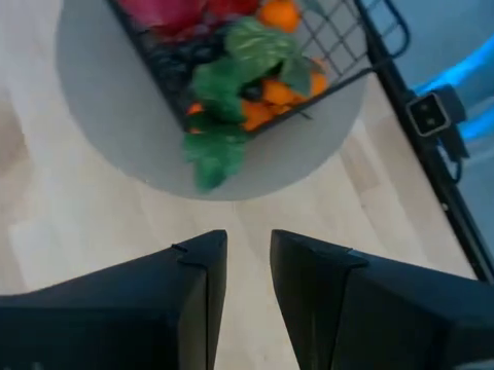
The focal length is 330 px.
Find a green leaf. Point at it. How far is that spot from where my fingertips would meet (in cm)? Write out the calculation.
Where the fingertips would meet: pixel (251, 246), depth ≈ 11.0 cm
Green leaf: pixel (259, 45), depth ≈ 27.2 cm
Ahead = object depth − fingertip depth = 27.2 − 11.0 = 16.2 cm
Right of the fingertips ≈ 2.2 cm
Down from the fingertips ≈ -13.6 cm
Distance = √(ahead² + right² + down²) = √(16.2² + 2.2² + (-13.6)²) = 21.3 cm
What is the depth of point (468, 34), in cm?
122.7
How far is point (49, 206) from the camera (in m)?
0.36
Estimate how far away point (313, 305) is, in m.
0.07
